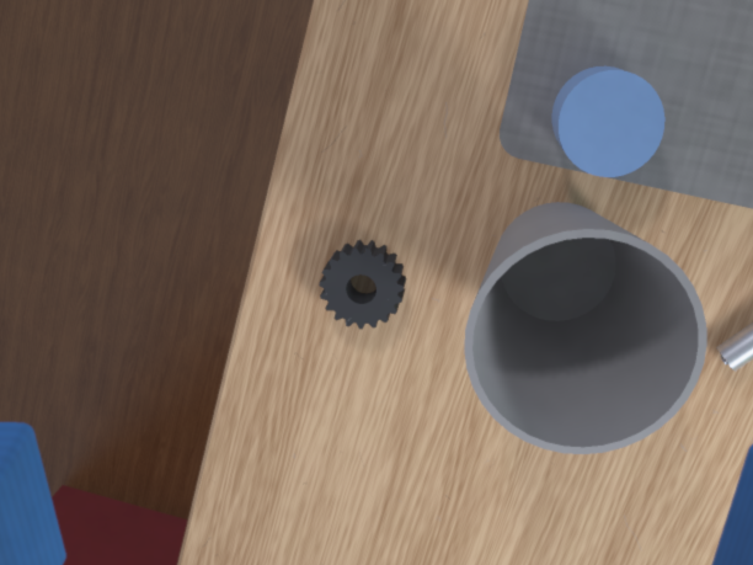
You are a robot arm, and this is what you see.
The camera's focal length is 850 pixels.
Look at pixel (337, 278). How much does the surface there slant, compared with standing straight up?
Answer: About 90 deg
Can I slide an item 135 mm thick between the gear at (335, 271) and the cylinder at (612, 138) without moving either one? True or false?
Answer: False
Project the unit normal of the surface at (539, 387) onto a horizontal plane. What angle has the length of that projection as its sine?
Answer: About 83 deg
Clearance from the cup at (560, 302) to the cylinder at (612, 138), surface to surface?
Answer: About 15 mm
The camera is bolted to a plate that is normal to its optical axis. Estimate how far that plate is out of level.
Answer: About 18 deg
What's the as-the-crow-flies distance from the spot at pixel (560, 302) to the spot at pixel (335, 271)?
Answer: About 107 mm
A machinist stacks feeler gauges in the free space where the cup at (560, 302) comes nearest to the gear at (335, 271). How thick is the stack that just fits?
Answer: About 40 mm
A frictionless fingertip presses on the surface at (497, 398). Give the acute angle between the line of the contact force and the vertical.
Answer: About 83 deg
